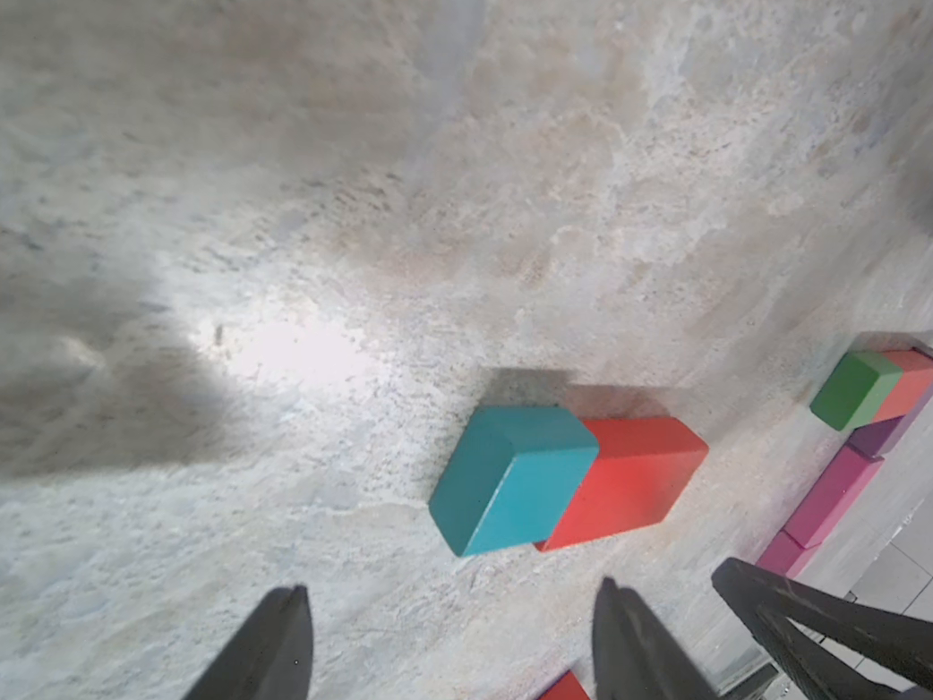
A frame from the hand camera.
**Question:** Operator check: the red block @ column 650, row 449 left or right of TCP?
**Answer:** right

**Question:** How far forward of the tool tip is the green block @ column 859, row 386, along the tool axis? No need to be exact.
**Answer:** 6 in

**Question:** Robot self-check: advance 1.7 in in gripper direction; still short of the teal block @ column 524, row 453? Yes or no?
**Answer:** no

**Question:** Is the teal block @ column 524, row 453 further left than the gripper is? Yes or no?
**Answer:** no

